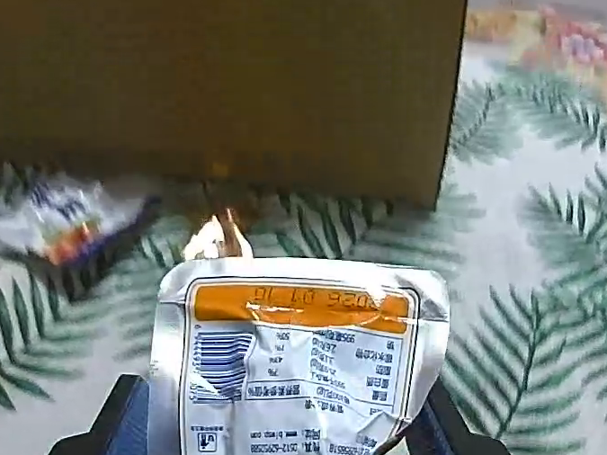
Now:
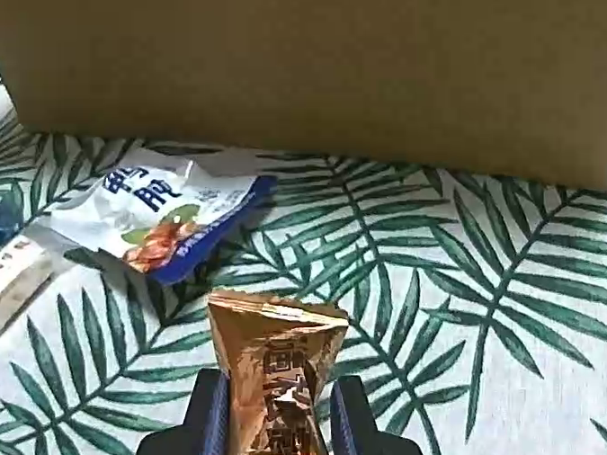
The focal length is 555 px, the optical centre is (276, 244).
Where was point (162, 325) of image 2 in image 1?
[70, 302]
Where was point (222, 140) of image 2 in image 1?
[125, 168]
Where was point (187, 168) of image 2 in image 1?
[96, 190]
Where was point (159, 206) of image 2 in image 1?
[72, 217]
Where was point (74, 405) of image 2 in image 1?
[4, 361]
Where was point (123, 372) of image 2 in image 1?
[41, 337]
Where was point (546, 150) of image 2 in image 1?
[373, 175]
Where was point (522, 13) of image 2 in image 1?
[341, 71]
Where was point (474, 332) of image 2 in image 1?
hidden
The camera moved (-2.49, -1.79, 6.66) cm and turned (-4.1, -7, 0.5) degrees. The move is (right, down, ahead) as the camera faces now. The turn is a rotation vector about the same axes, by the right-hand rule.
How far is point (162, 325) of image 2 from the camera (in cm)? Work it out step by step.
Match in image 1: (70, 302)
Lens distortion: too large to triangulate
Depth by eye: about 19.2 cm
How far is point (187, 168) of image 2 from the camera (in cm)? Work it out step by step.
Match in image 1: (96, 190)
Lens distortion: too large to triangulate
Depth by eye: about 23.2 cm
